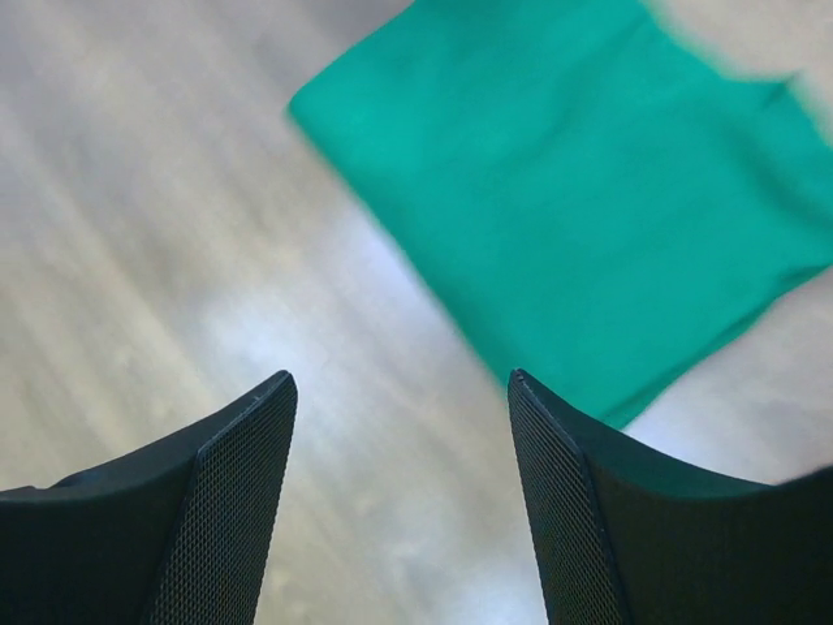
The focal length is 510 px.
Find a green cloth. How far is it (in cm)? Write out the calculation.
Position in the image: (603, 202)
Endpoints: (428, 283), (706, 65)
Size in pixels = sqrt((706 - 428)**2 + (283 - 65)**2) = 353 px
Real size ~ 20.2 cm
Depth = focal length * real size / size in pixels = 510 * 20.2 / 353 = 29.2 cm
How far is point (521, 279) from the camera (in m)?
0.29
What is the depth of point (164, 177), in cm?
35.7
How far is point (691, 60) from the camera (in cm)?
29.1
